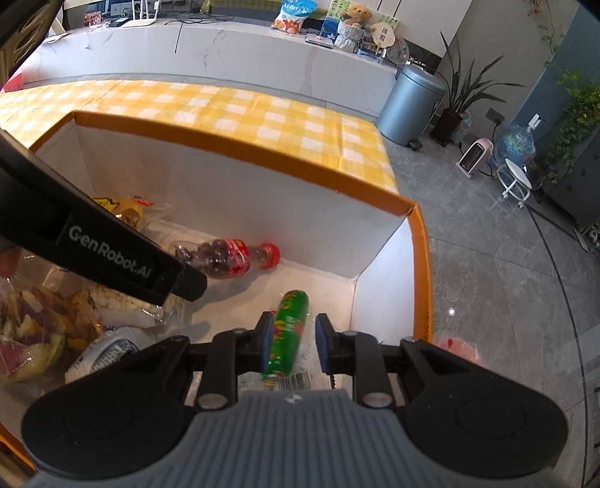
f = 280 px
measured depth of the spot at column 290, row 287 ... 0.25 m
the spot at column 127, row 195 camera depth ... 0.22 m
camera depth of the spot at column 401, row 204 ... 0.18 m
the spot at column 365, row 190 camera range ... 0.18 m
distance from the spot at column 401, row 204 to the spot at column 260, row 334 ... 0.14 m
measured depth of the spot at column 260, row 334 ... 0.10 m
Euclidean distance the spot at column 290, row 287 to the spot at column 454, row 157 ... 1.67 m
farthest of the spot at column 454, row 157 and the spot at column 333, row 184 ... The spot at column 454, row 157
